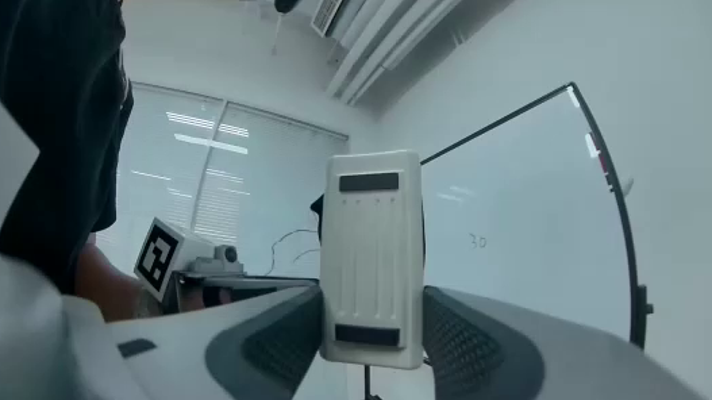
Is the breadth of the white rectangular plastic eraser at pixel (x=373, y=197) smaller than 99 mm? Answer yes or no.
Yes
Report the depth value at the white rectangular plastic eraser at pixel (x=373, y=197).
It's about 3.8 in away.
